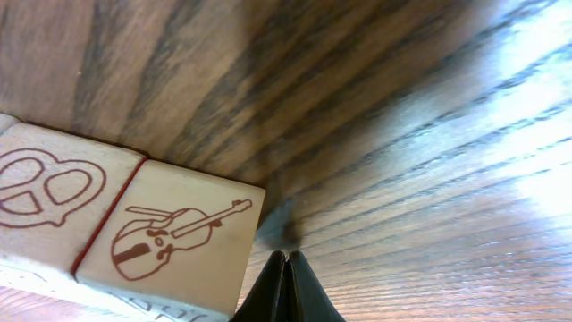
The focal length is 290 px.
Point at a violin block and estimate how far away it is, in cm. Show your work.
Location: (165, 259)
Edge pixels: (105, 224), (247, 261)
Apparent span = √((247 − 105)² + (261 − 224)²) = 147 px
Physical span ≈ 3.2 cm
Distance = focal length × physical span ÷ apparent span = 290 × 3.2 ÷ 147 = 6.3 cm
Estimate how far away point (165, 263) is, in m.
0.062
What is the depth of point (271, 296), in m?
0.064
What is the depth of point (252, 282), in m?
0.125
